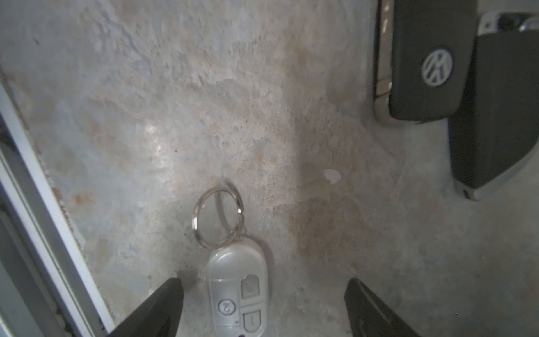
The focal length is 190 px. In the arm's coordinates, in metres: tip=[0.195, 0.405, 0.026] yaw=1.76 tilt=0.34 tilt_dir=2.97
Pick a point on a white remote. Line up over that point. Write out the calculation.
White remote: pixel (236, 268)
Spot straight below the gripper: (263, 282)
Error right in the image ≈ -0.013 m
Error up in the image ≈ 0.009 m
Image right, in the arm's axes = (cos(yaw), sin(yaw)) = (cos(1.76), sin(1.76)) = (-0.188, 0.982)
Image up, in the arm's axes = (-sin(yaw), cos(yaw)) = (-0.982, -0.188)
Move = error right × image right + error up × image up = -0.013 × (-0.188, 0.982) + 0.009 × (-0.982, -0.188) = (-0.006, -0.014) m
Goal = tip + move = (0.195, 0.405) + (-0.006, -0.014) = (0.189, 0.391) m
Distance to move = √((-0.006)² + (-0.014)²) = 0.015 m
Lined up already (within 0.02 m)? 0.015 < 0.02, so yes
